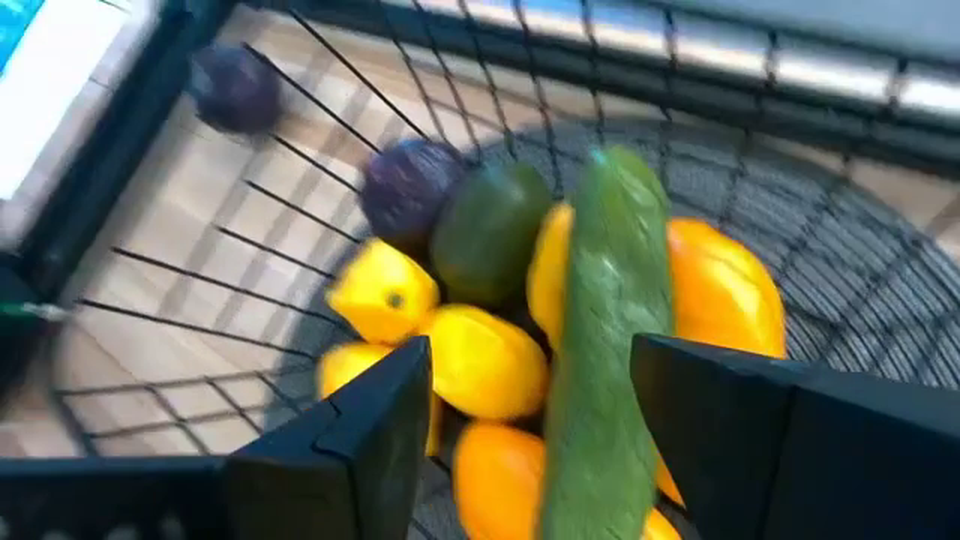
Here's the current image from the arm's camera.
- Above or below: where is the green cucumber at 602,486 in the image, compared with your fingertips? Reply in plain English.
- The green cucumber at 602,486 appears below the fingertips in the image.
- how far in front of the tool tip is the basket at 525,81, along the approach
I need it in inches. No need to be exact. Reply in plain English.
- The approach-axis offset between the TCP and the basket at 525,81 is 9 inches.
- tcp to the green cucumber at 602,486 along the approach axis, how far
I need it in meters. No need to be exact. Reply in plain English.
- The forward distance from the fingertips along the gripper's pointing direction to the green cucumber at 602,486 is 0.02 meters.
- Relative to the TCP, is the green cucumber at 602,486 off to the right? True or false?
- true
